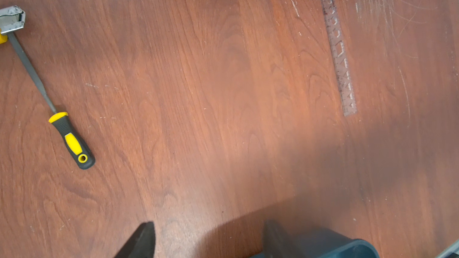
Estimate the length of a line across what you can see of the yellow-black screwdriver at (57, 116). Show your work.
Physical size: about 12.8 cm
Edges: (20, 59), (90, 166)
Size in the image = sqrt((90 - 20)^2 + (166 - 59)^2) = 128 px
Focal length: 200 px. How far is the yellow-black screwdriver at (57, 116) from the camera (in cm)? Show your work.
Depth = focal length * physical size / size in the image = 200 * 12.8 / 128 = 20.0 cm
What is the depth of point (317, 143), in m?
0.332
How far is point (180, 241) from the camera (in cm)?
25.9
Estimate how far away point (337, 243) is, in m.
0.266
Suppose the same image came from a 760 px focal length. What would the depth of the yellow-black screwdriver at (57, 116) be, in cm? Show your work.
Depth = focal length * physical size / size in the image = 760 * 12.8 / 128 = 76.0 cm
